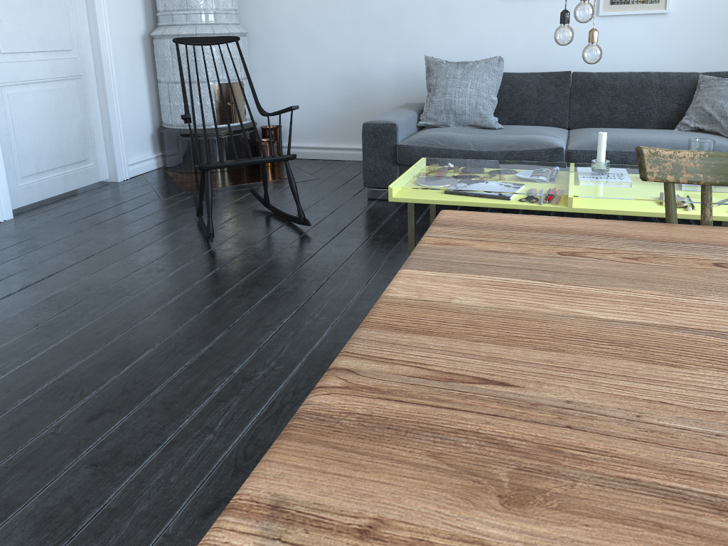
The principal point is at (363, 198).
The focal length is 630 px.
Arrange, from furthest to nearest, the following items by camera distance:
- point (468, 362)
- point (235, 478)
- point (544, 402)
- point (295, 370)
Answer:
1. point (295, 370)
2. point (235, 478)
3. point (468, 362)
4. point (544, 402)

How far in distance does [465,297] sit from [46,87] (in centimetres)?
400

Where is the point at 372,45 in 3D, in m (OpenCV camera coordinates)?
(0.07, -1.17, 4.79)

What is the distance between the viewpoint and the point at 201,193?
345 centimetres

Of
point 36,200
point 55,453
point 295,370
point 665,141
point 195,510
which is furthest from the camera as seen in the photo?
point 36,200

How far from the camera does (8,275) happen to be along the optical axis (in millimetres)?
2782

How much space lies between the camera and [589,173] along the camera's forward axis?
1023 centimetres

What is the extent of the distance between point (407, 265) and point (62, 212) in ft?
11.6

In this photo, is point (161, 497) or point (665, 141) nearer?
point (161, 497)

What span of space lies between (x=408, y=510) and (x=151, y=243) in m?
2.98

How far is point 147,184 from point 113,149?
36 cm

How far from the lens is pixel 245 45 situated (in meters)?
4.85

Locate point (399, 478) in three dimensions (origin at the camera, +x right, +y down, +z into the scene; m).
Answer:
(0.02, 0.19, 0.42)

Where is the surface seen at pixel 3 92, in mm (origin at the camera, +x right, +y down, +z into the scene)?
(-2123, -621, 3684)

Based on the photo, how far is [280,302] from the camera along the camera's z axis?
242 centimetres

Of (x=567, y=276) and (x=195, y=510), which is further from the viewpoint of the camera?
(x=195, y=510)

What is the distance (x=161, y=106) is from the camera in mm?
4869

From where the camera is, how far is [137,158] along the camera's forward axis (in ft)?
15.6

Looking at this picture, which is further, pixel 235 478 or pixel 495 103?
pixel 495 103

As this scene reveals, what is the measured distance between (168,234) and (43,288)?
0.77 metres

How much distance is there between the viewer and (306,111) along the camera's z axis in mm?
5106

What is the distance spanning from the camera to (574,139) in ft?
12.0

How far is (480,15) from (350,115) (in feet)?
4.09
